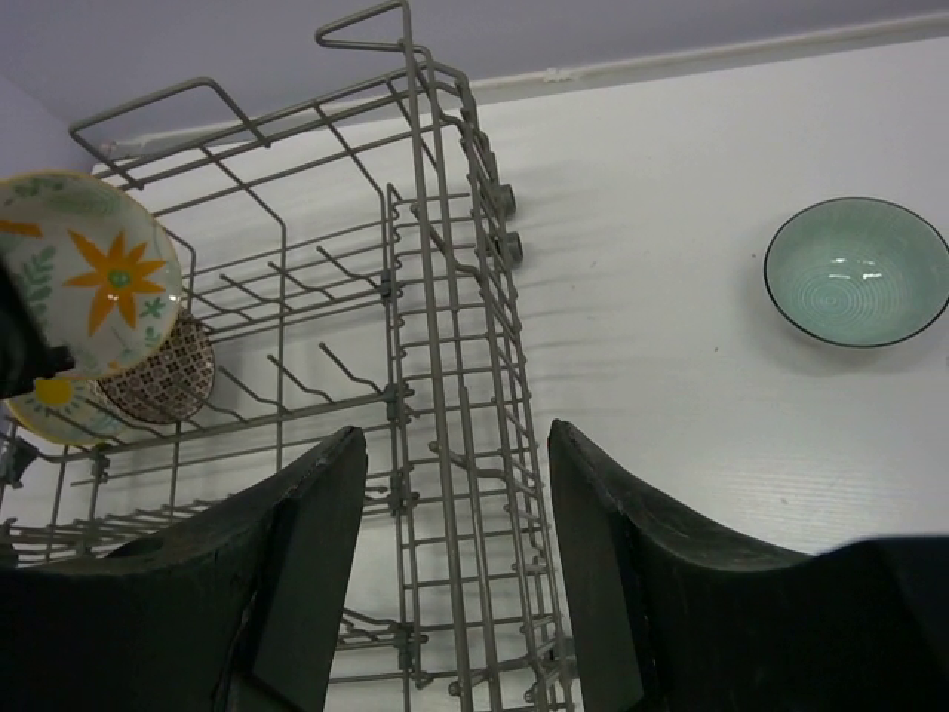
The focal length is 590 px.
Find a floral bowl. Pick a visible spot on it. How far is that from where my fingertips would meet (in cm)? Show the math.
Where the fingertips would meet: pixel (456, 436), depth ≈ 14.9 cm
Floral bowl: pixel (91, 260), depth ≈ 37.1 cm
Forward = object depth − fingertip depth = 37.1 − 14.9 = 22.2 cm
Right of the fingertips ≈ -24.2 cm
Down from the fingertips ≈ -8.3 cm
Distance = √(forward² + right² + down²) = √(22.2² + (-24.2)² + (-8.3)²) = 33.9 cm
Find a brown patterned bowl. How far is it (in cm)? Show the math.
Position in the image: (166, 389)
Edge pixels: (127, 413), (210, 343)
Size in pixels = √((210 − 127)² + (413 − 343)²) = 109 px
True size ≈ 9.6 cm
Distance from the camera = focal length × true size ÷ size in pixels = 590 × 9.6 ÷ 109 = 52.0 cm
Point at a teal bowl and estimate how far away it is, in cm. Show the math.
Position in the image: (854, 266)
Edge pixels: (856, 198), (856, 346)
Size in pixels = 346 − 198 = 148 px
True size ≈ 10.4 cm
Distance from the camera = focal length × true size ÷ size in pixels = 590 × 10.4 ÷ 148 = 41.5 cm
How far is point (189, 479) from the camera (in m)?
0.524
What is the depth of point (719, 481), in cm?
42.3
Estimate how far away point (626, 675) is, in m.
0.072
